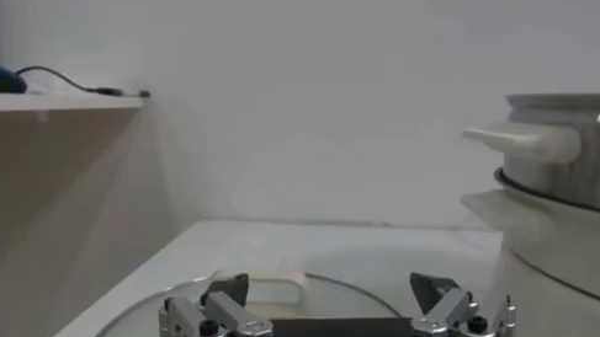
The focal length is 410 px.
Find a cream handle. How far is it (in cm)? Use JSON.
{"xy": [545, 143], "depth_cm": 25.7}
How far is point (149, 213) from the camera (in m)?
0.73
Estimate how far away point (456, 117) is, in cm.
65.2
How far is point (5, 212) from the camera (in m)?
0.74
